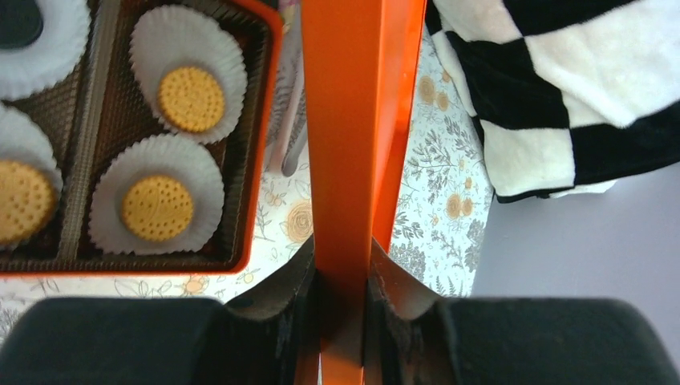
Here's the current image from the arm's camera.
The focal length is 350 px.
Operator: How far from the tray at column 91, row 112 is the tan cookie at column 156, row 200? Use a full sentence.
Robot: The actual distance between the tan cookie at column 156, row 200 and the tray at column 91, row 112 is close to 7.4 centimetres.
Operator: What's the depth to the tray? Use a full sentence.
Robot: The camera sees the tray at a depth of 20.0 centimetres.
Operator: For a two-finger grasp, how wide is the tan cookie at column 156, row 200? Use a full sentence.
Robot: In reality, the tan cookie at column 156, row 200 is 4.7 centimetres wide.
